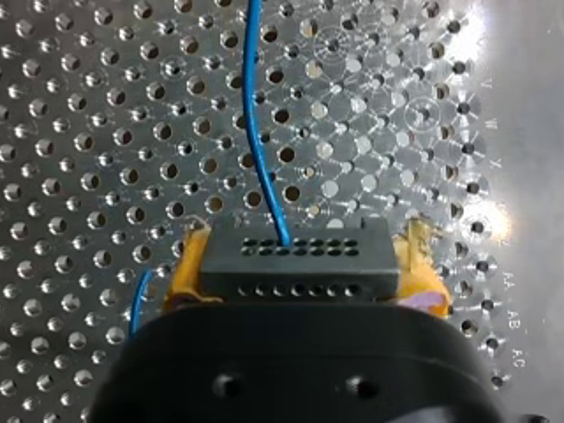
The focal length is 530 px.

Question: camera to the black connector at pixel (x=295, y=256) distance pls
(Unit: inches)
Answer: 4.4

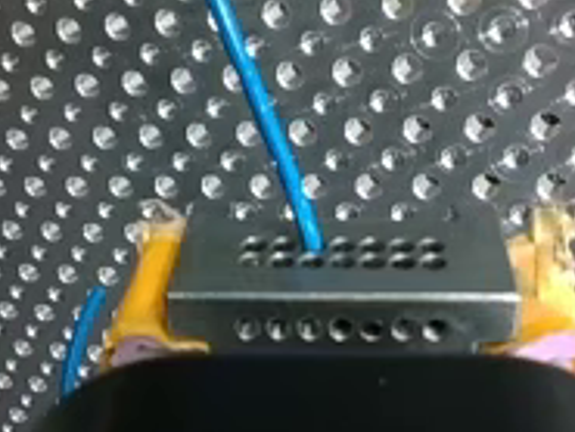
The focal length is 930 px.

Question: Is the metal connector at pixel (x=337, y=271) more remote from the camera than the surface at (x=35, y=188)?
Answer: No.

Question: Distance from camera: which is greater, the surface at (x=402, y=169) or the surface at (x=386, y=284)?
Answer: surface at (x=402, y=169)

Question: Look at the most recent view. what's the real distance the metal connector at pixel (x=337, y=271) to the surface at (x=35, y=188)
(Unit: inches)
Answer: 11.0

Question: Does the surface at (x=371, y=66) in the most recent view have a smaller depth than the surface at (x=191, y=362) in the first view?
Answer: No.

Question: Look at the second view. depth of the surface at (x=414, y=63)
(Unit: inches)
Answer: 11.1

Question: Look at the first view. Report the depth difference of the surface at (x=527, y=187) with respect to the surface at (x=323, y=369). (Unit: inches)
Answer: 7.5

